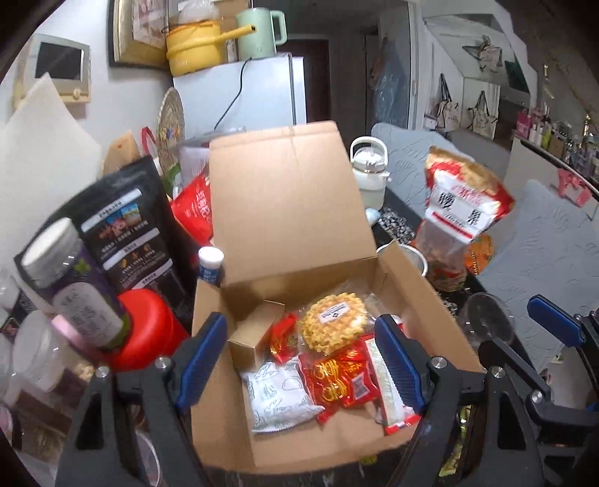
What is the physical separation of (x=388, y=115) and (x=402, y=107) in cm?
17.1

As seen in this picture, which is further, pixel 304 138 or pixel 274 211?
pixel 304 138

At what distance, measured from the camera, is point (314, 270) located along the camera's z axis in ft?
1.051

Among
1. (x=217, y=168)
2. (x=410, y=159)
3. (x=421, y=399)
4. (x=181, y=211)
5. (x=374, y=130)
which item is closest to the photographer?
(x=421, y=399)

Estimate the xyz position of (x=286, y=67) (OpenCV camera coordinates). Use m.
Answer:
(-0.047, -0.712, 0.668)

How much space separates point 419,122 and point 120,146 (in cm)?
202.0

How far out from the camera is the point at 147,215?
0.757 ft

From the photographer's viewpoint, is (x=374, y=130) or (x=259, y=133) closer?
(x=259, y=133)

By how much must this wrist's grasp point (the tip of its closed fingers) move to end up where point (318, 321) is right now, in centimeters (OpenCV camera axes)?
(2.6, 5.4, 16.0)

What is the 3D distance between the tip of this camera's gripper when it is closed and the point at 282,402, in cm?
16.0

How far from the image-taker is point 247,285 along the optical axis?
0.308m

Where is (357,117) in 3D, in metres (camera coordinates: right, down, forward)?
(0.832, -1.917, 2.749)

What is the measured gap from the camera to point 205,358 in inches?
3.34

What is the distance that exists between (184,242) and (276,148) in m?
0.209

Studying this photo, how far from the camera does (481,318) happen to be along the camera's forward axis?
0.258 meters

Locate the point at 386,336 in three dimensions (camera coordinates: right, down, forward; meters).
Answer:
(0.042, 0.040, 0.099)

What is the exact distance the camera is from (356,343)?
263mm

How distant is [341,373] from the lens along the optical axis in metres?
0.259

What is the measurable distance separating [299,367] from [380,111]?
2155mm

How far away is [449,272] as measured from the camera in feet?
1.102

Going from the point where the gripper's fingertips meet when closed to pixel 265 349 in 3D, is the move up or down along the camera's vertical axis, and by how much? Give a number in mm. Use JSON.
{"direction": "down", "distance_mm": 85}

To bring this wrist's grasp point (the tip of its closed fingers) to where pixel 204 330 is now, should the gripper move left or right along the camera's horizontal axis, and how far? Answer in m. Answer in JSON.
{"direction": "left", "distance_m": 0.043}

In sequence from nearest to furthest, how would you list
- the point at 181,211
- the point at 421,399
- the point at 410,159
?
the point at 421,399
the point at 181,211
the point at 410,159

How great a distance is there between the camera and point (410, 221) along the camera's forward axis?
0.556 metres

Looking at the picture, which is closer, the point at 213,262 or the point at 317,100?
the point at 213,262

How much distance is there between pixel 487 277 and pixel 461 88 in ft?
6.551

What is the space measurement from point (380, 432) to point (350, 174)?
381 mm
